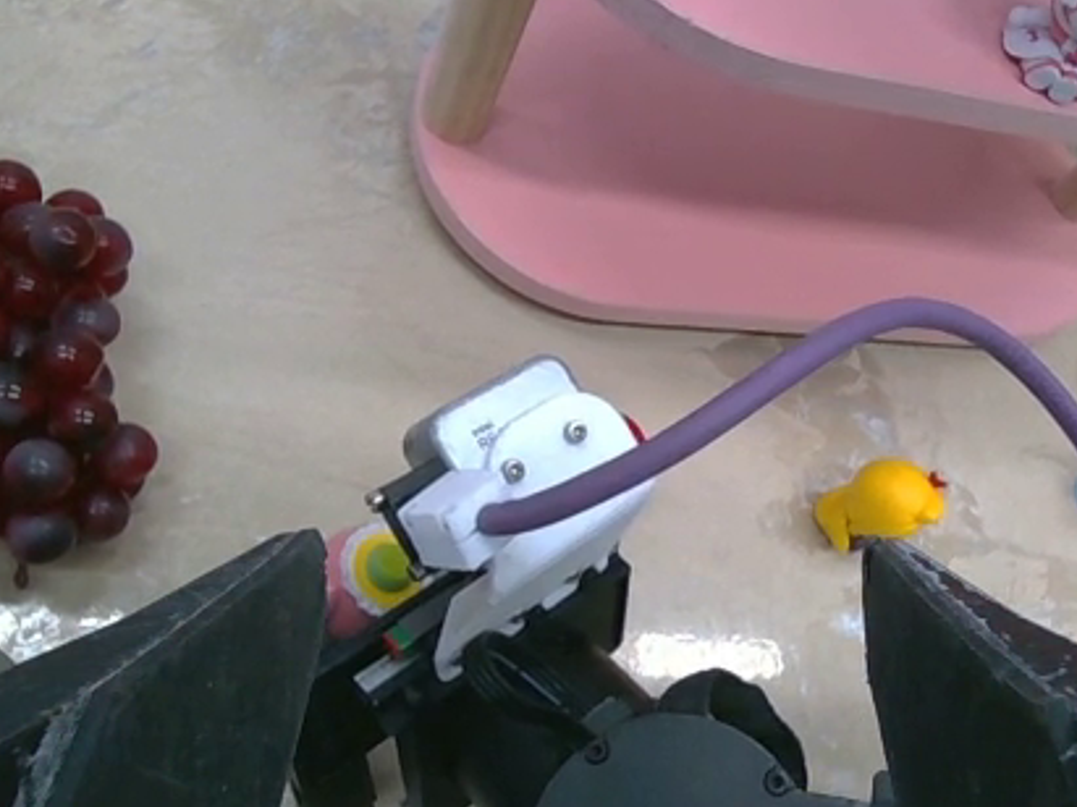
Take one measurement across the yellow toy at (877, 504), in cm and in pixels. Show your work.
Real span ~ 5.6 cm
Opposite edges: (824, 531), (937, 475)
Span in pixels = sqrt((937 - 824)**2 + (531 - 475)**2) = 126 px
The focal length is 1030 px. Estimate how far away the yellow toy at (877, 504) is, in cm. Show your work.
Distance from the camera = focal length * real span / span in pixels = 1030 * 5.6 / 126 = 45.8 cm
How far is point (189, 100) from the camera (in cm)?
44.2
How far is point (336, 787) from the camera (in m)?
0.298
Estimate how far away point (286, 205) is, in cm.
44.0
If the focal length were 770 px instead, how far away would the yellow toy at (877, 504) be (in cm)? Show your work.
Distance from the camera = focal length * real span / span in pixels = 770 * 5.6 / 126 = 34.2 cm
